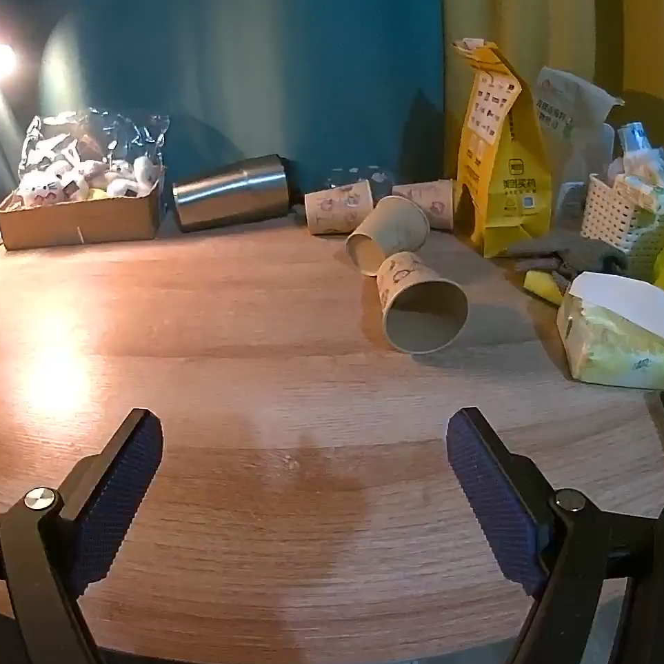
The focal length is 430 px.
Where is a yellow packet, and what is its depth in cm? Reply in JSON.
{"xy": [503, 192], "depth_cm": 45.2}
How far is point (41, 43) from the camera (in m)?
0.461
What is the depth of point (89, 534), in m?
0.067
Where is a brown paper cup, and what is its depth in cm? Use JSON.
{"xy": [396, 225], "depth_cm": 45.4}
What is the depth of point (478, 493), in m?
0.090
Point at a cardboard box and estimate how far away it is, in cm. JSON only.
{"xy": [109, 219], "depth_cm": 53.2}
